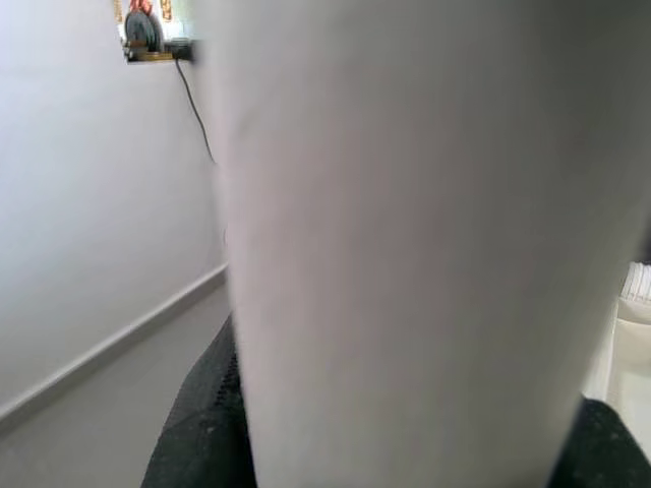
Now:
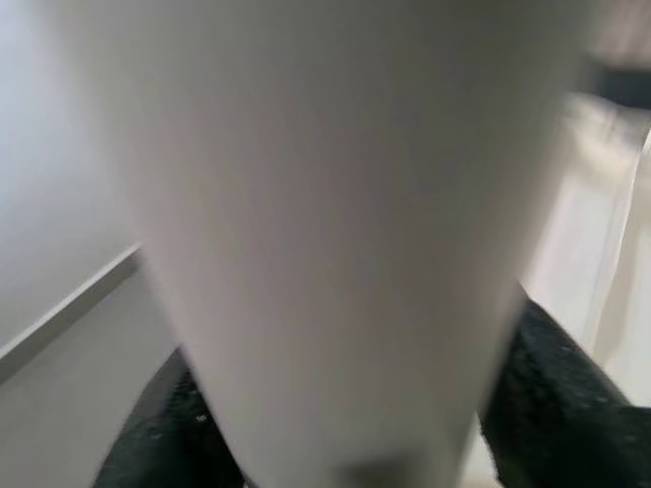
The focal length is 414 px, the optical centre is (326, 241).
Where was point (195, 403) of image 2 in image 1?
on the gripper
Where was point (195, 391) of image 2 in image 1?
on the gripper
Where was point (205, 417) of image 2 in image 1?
on the gripper
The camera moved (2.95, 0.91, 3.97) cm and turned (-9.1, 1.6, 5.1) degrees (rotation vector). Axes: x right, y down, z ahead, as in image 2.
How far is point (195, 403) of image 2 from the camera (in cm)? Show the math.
Match in image 1: it moves with the camera, so can't triangulate
Estimated depth: about 6.5 cm
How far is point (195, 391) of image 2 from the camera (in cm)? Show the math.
Match in image 1: it moves with the camera, so can't triangulate
Estimated depth: about 6.6 cm
